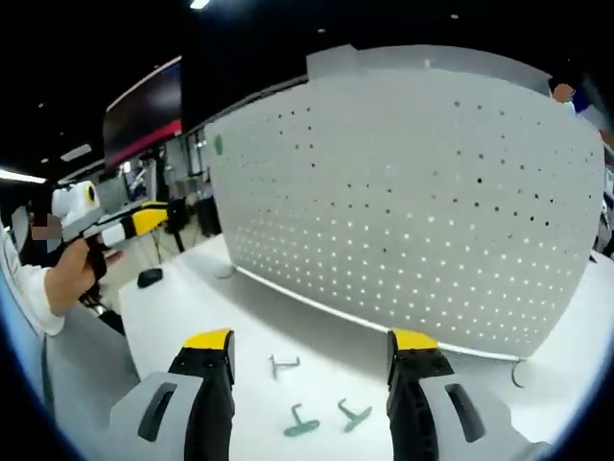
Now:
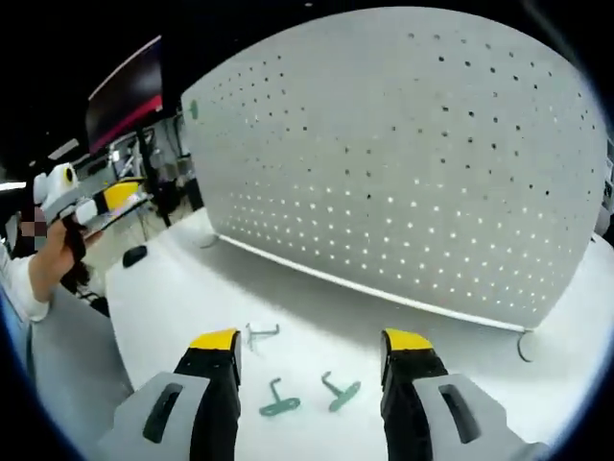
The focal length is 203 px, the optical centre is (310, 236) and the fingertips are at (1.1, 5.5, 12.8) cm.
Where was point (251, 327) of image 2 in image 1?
[275, 360]
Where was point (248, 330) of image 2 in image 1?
[272, 362]
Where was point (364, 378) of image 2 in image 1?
[375, 404]
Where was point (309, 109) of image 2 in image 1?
[330, 153]
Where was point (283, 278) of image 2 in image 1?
[301, 314]
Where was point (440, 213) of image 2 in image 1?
[449, 249]
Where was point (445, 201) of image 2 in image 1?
[455, 237]
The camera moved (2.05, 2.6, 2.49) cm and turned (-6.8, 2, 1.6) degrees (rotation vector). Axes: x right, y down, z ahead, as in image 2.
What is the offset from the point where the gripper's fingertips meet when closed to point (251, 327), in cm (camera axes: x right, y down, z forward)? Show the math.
Same point in image 1: (275, 360)
Lens distortion: significant, but it mostly cancels in the depth
With the camera's turn undone = (275, 360) rotated by (6.8, -2, -1.6) degrees = (273, 331)
Shift in x = 273 - 251 = 22 px
Pixels from centre = 273 - 310 = -37 px
Depth = (focal length · move right - pixels from centre · move ahead) / shift = (203 · 2.05 - (-37) · 2.49) / 22 = (416.15 - (-92.13)) / 22 = 508.28 / 22 = 23.1 cm
Right of the camera ≈ -7.4 cm
Down from the camera ≈ 11.5 cm
From the fingertips = (right, down, depth) - fingertips = (-7.4, 11.5, 23.1) - (1.1, 5.5, 12.8) = (-8.5, 6.0, 10.3) cm
Between the fingers? no
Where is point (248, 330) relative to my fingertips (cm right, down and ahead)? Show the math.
Same point in image 1: (272, 362)
Lens distortion: significant, but it mostly cancels in the depth
With the camera's turn undone = (272, 362) rotated by (6.8, -2, -1.6) degrees = (270, 332)
Shift in x = 270 - 248 = 22 px
Pixels from centre = 270 - 310 = -40 px
Depth = (focal length · move right - pixels from centre · move ahead) / shift = (203 · 2.05 - (-40) · 2.49) / 22 = (416.15 - (-99.6)) / 22 = 515.75 / 22 = 23.4 cm
Right of the camera ≈ -8.0 cm
Down from the camera ≈ 12.1 cm
From the fingertips = (right, down, depth) - fingertips = (-8.0, 12.1, 23.4) - (1.1, 5.5, 12.8) = (-9.1, 6.6, 10.6) cm
Between the fingers? no
